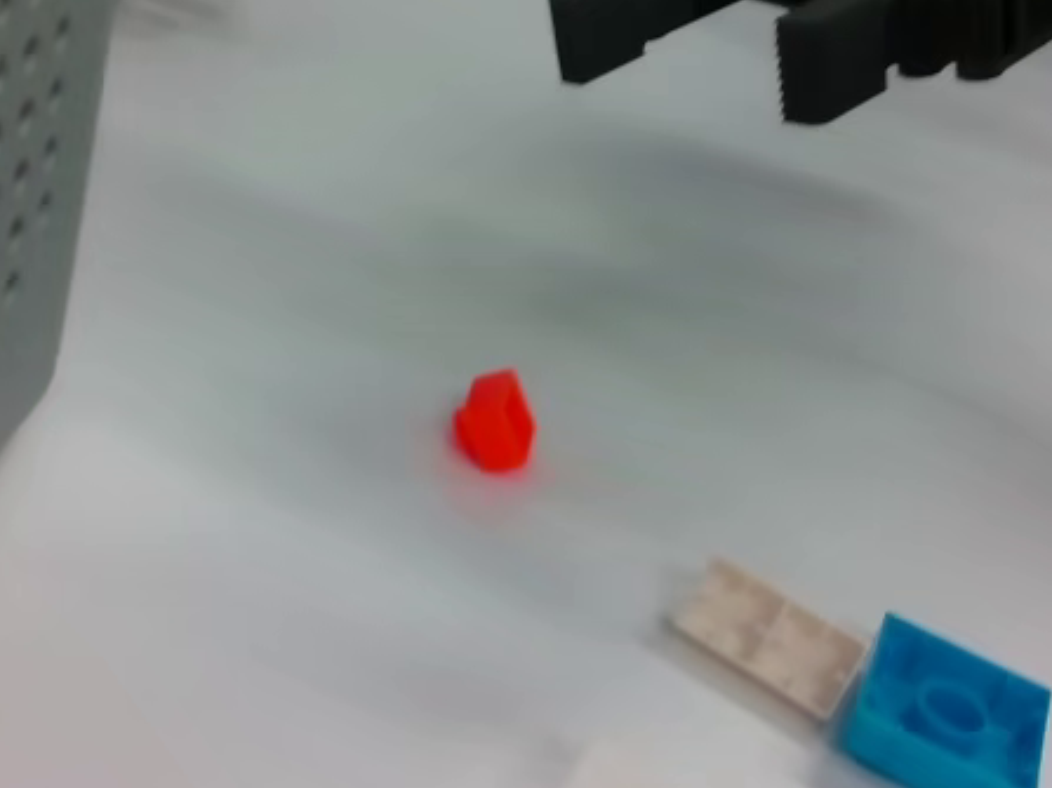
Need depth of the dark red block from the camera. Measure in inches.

about 11.8 in

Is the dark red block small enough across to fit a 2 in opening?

yes

